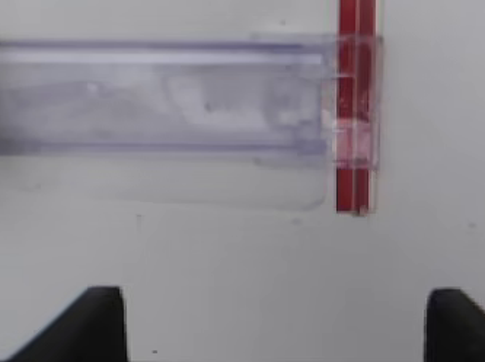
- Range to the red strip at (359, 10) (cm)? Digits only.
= 19.9
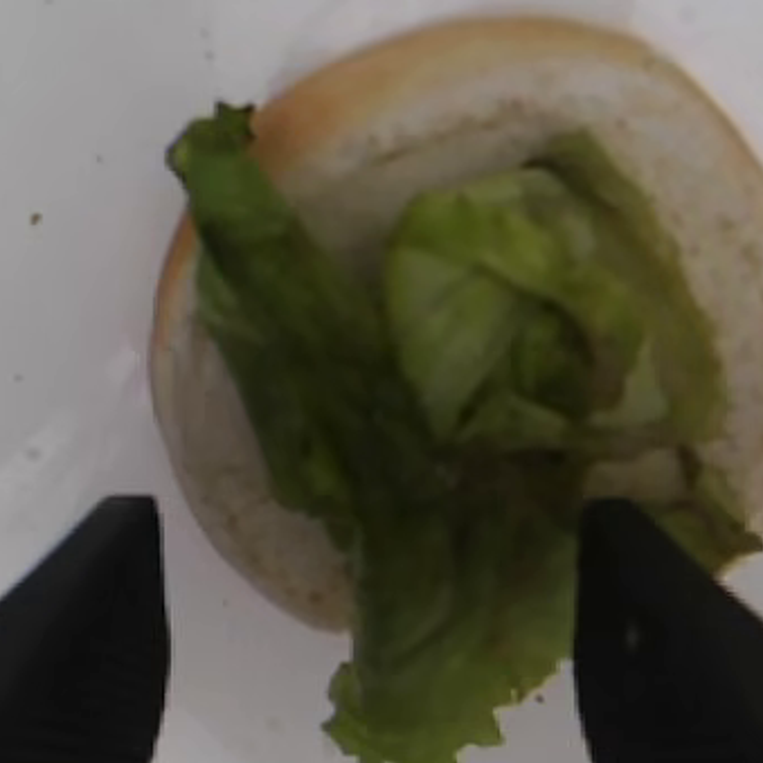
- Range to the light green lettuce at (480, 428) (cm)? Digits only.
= 13.0
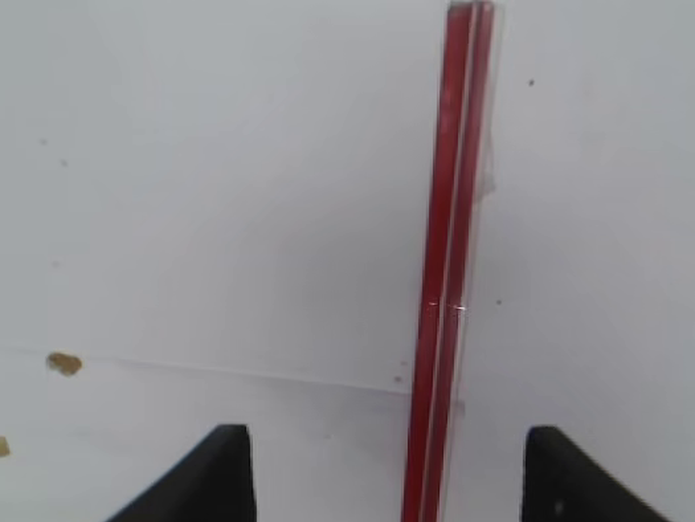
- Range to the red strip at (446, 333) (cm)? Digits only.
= 17.1
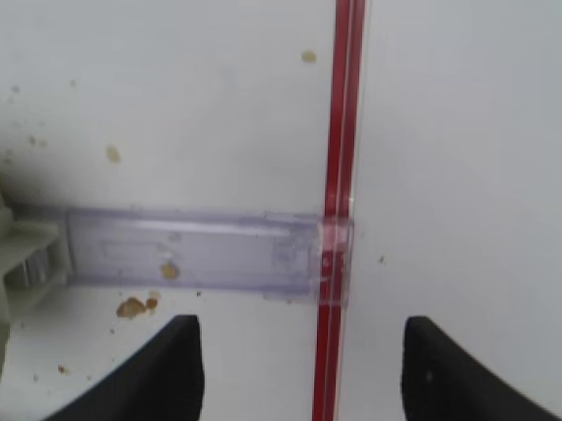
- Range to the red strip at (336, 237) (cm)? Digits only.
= 20.1
